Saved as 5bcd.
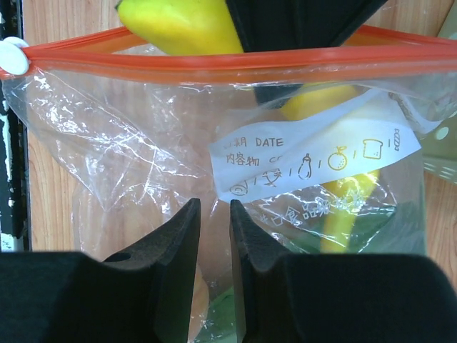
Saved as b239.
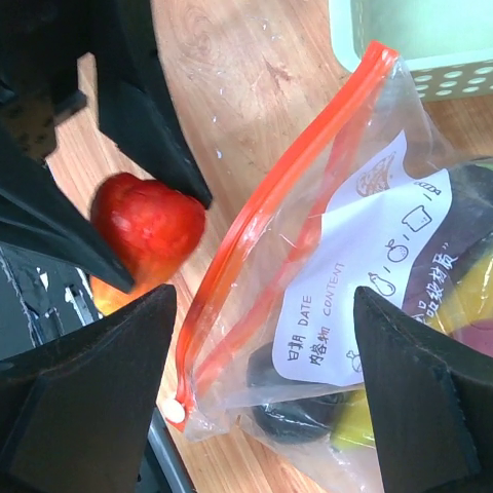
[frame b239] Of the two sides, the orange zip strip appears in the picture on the right.
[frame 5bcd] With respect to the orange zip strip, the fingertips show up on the left side of the frame.
